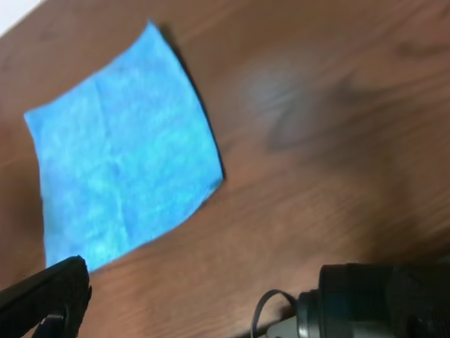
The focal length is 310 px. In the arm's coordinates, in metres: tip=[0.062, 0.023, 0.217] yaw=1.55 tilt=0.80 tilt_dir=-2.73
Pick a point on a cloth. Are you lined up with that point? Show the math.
Cloth: at (131, 173)
Spot straight below the gripper: (333, 270)
Error right in the picture ≈ -0.251 m
Error up in the picture ≈ 0.121 m
Picture right, in the arm's axes = (cos(yaw), sin(yaw)) = (cos(1.55), sin(1.55)) = (0.021, 1.000)
Picture up, in the arm's axes = (-sin(yaw), cos(yaw)) = (-1.000, 0.021)
Move = error right × picture right + error up × picture up = -0.251 × (0.021, 1.000) + 0.121 × (-1.000, 0.021) = (-0.126, -0.248) m
New position = tip + move = (0.062, 0.023) + (-0.126, -0.248) = (-0.064, -0.225) m
Distance to move = √((-0.126)² + (-0.248)²) = 0.278 m
Lined up (within 0.02 m)? 0.278 ≥ 0.02, so no
